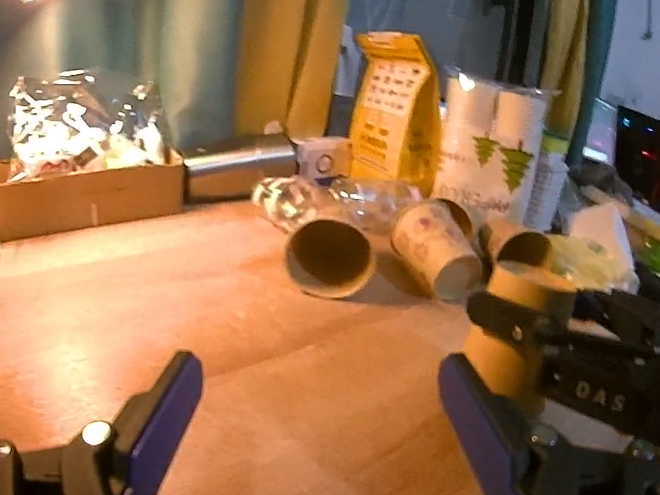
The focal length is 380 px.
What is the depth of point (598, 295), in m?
0.18
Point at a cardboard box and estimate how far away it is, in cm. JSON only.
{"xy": [75, 201], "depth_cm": 35.1}
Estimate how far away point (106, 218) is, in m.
0.39
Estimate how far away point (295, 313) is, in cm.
30.0
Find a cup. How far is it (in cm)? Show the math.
Location: (430, 242)
Endpoints: (408, 268), (463, 234)
Apparent span = √((463 − 408)² + (268 − 234)²) = 65 px
Physical span ≈ 6.2 cm
Depth = focal length × physical span ÷ apparent span = 380 × 6.2 ÷ 65 = 36.2 cm
